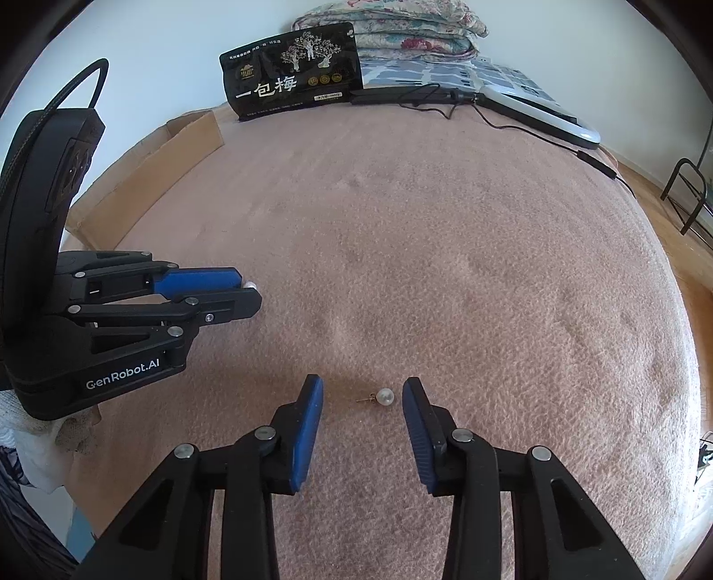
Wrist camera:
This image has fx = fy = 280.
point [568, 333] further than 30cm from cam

no

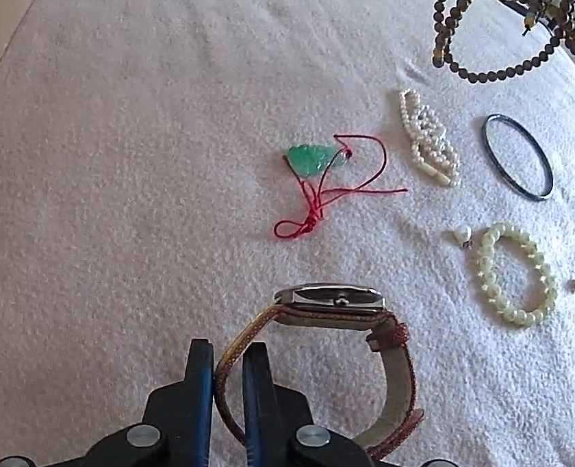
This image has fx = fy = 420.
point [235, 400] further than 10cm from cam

yes

